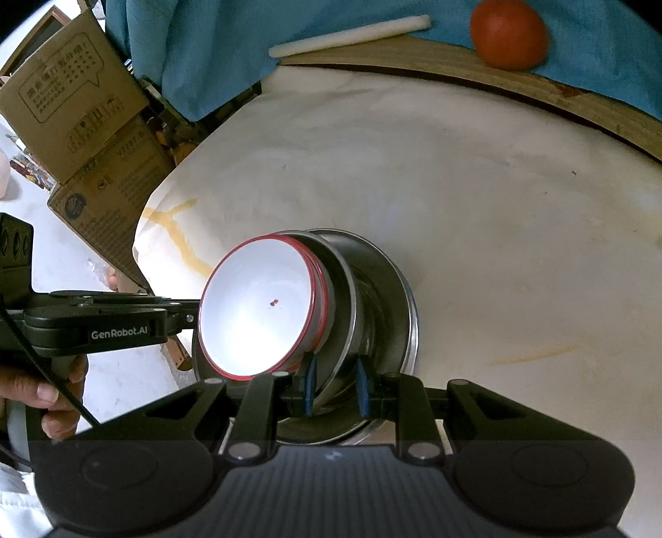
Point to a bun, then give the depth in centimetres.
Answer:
not in view
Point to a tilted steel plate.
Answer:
339,298
